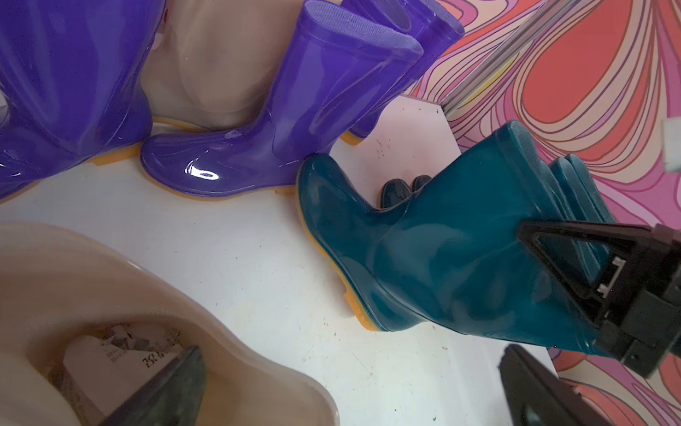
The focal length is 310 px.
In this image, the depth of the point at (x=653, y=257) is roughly 19 centimeters.
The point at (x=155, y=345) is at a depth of 23 centimeters.
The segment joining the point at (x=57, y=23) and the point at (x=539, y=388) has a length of 32 centimeters.
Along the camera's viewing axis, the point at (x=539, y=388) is 8 centimeters out.
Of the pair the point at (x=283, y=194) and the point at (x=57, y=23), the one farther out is the point at (x=283, y=194).
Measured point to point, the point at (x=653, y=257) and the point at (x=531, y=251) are 7 centimeters apart.
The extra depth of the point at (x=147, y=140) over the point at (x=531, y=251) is 13 centimeters.
